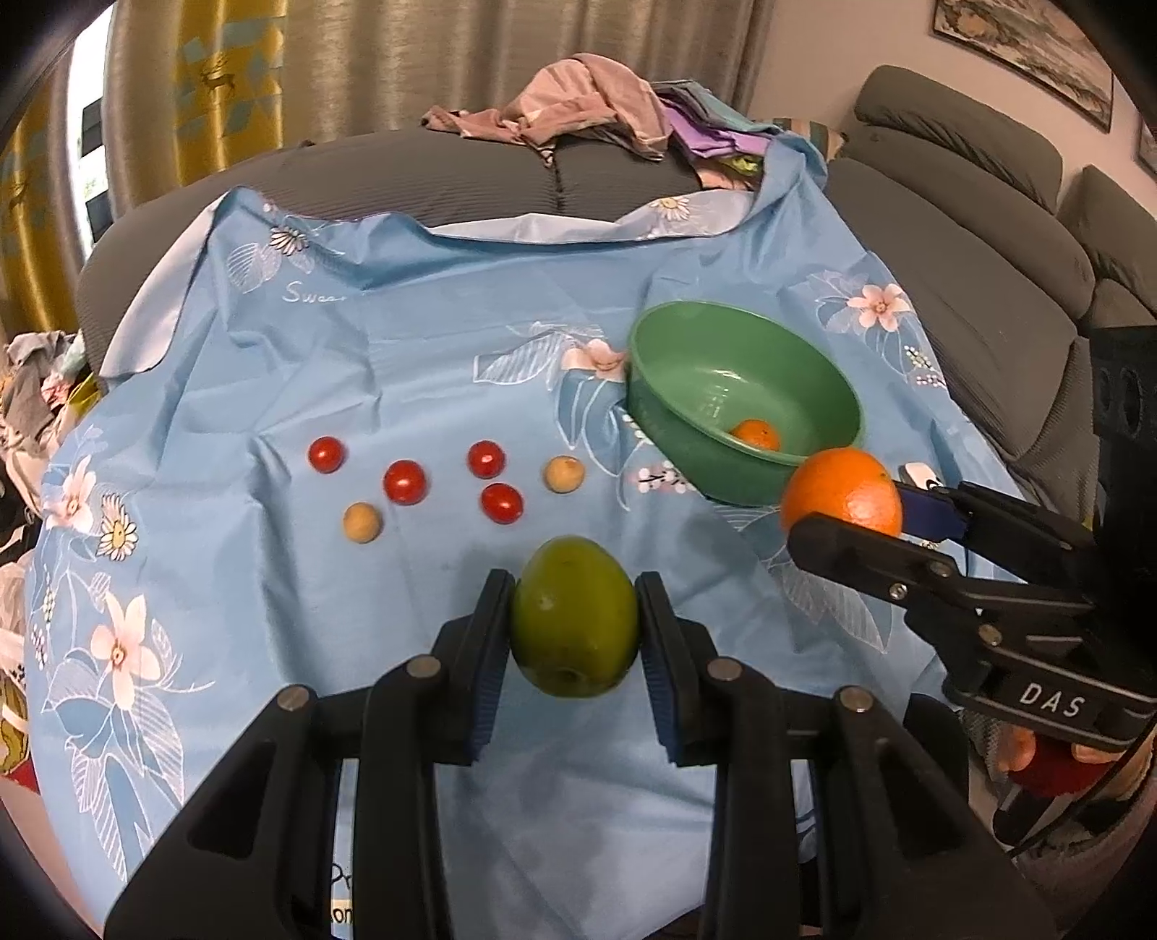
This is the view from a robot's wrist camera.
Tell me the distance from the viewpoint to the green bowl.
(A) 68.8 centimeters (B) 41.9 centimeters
B
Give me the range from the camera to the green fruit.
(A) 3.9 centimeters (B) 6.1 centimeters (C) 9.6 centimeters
C
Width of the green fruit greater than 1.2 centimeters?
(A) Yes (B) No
A
